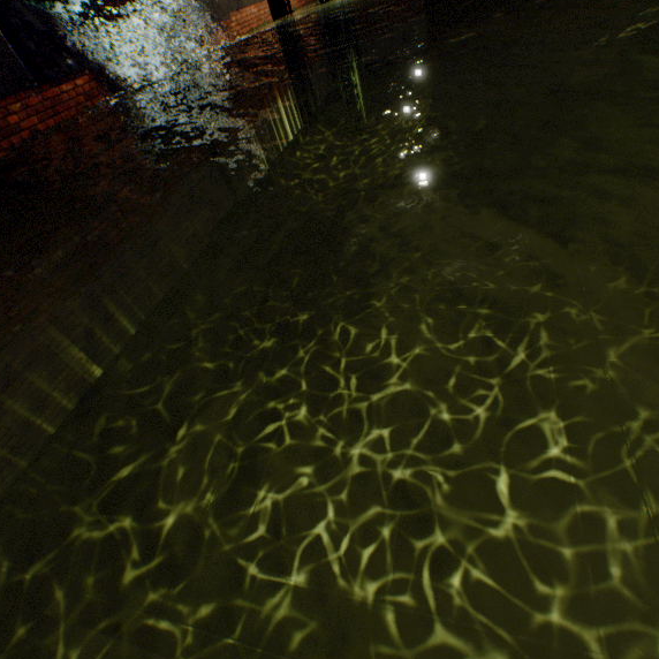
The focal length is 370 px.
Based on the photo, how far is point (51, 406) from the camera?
5428mm

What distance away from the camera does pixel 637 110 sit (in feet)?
27.1

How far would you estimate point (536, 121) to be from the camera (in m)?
9.68

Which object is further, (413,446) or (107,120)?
(107,120)

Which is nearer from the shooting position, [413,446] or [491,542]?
[491,542]

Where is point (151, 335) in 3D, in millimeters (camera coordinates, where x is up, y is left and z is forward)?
(-123, 3273, 6878)

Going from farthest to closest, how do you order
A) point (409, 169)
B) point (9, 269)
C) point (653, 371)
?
point (409, 169) > point (9, 269) > point (653, 371)

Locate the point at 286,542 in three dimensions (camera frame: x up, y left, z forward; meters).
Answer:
(-2.61, 0.52, 4.51)

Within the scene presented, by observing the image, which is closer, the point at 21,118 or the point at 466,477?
the point at 466,477

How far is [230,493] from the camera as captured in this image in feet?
16.5

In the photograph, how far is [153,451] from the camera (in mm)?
5540

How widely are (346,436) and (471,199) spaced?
676 centimetres

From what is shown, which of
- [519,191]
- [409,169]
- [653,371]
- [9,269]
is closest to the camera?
[653,371]

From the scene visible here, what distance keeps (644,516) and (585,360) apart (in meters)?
2.03

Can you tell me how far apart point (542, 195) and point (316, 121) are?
9705 millimetres

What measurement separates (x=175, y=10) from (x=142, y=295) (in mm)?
6020

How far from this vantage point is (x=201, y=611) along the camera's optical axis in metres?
4.10

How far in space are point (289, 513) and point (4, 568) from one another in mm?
3421

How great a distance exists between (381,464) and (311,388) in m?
1.76

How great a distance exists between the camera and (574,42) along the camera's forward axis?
8958 mm

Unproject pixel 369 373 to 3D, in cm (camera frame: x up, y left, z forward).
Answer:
(-74, -66, 605)

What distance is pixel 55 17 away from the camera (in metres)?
5.54

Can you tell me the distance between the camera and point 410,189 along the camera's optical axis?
32.5ft
